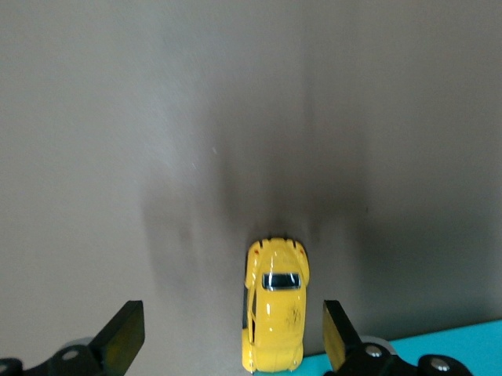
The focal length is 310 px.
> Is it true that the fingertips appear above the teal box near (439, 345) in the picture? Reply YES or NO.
YES
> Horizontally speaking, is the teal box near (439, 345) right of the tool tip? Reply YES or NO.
YES
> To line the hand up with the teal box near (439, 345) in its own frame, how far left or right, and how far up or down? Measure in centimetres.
right by 16.3; down by 7.1
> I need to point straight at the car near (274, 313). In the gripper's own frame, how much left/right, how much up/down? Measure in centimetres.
right by 2.5; down by 2.6
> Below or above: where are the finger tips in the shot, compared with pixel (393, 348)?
above
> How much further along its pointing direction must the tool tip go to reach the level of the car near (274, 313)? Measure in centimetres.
4.3
